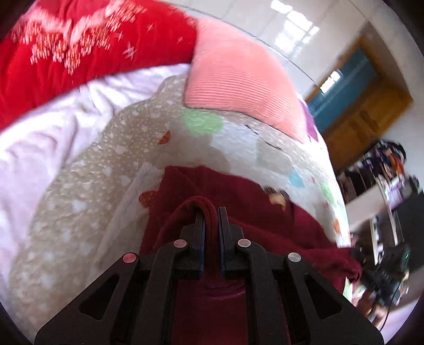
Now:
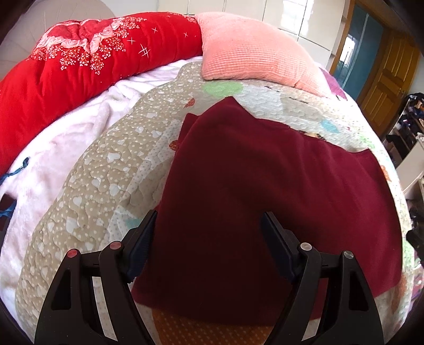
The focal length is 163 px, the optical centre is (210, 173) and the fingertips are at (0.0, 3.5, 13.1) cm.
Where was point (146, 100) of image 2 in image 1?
[117, 123]
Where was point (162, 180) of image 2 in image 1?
[132, 244]
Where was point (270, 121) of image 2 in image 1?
[241, 179]
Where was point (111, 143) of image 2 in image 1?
[76, 185]
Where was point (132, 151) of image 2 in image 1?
[99, 202]
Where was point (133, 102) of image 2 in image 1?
[103, 122]
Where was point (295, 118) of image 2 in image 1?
[267, 170]
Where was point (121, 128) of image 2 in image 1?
[87, 163]
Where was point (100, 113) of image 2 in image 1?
[64, 131]
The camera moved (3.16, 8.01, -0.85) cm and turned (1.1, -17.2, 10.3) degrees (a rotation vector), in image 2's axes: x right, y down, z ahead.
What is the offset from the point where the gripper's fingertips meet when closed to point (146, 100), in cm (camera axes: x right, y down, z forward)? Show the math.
Match in image 1: (117, 123)
Lens distortion: too large to triangulate
Estimated depth ≈ 25.7 cm
Right of the camera ≈ -11.5 cm
Down from the camera ≈ -13.2 cm
Offset = (right, down, depth) - fingertips = (-11.5, -13.2, 25.7) - (0.0, 3.5, 13.1) = (-11.5, -16.7, 12.6) cm
If I closed now, would that point be between the fingertips? no
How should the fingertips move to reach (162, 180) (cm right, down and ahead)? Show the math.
Match in image 1: (132, 244)
Lens distortion: too large to triangulate
Estimated depth ≈ 17.1 cm
Right of the camera ≈ -5.2 cm
Down from the camera ≈ 0.7 cm
Offset = (right, down, depth) - fingertips = (-5.2, 0.7, 17.1) - (0.0, 3.5, 13.1) = (-5.2, -2.8, 4.0) cm
If I closed now, would that point be between the fingertips? no
